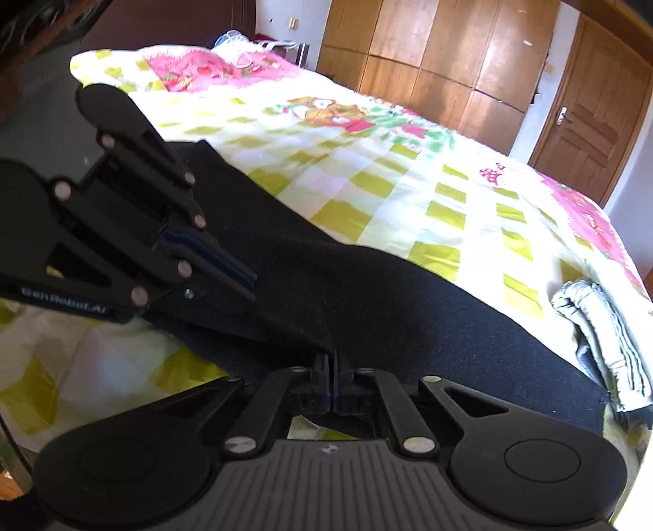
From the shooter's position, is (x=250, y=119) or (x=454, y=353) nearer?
(x=454, y=353)

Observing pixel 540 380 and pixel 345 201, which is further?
pixel 345 201

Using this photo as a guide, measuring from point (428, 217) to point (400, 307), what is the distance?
0.684ft

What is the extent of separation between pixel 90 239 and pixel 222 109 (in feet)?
2.22

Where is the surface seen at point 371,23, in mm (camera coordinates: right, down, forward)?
(334, -2021, 1728)

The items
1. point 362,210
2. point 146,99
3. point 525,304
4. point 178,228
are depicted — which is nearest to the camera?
point 178,228

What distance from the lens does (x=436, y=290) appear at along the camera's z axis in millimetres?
237

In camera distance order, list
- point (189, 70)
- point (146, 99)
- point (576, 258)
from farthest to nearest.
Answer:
point (189, 70)
point (146, 99)
point (576, 258)

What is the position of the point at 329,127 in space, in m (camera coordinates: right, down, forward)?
(0.001, -0.344, 0.619)

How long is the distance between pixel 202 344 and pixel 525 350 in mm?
258

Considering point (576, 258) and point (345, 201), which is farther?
point (576, 258)

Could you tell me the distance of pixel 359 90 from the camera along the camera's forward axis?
2.13 m

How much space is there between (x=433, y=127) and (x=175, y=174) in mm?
1032

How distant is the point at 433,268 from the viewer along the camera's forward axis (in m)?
0.30

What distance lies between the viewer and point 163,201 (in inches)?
5.10

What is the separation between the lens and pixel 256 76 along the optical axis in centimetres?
99.5

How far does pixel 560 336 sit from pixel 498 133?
7.205 feet

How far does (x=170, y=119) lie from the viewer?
525 millimetres

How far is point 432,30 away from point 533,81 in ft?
2.71

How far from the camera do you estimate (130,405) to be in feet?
0.48

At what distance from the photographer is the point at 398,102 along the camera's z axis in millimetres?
2050

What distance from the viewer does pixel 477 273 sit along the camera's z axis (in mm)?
309

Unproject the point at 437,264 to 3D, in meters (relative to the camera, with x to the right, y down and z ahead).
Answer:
(0.116, -0.019, 0.310)
